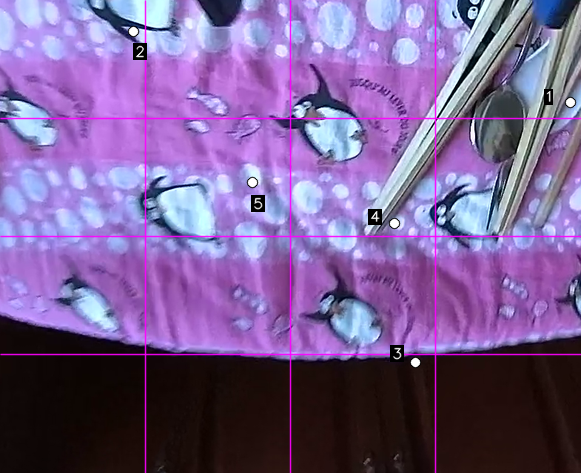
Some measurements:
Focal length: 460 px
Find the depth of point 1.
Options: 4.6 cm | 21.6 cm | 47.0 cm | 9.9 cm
21.6 cm
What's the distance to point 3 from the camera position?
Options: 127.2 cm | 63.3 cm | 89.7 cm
89.7 cm
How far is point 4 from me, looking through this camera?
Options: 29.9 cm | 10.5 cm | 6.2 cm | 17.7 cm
29.9 cm
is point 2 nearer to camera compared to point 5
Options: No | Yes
Yes
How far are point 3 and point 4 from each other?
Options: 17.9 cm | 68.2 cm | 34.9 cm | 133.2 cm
68.2 cm
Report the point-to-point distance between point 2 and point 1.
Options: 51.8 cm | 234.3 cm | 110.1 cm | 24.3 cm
24.3 cm
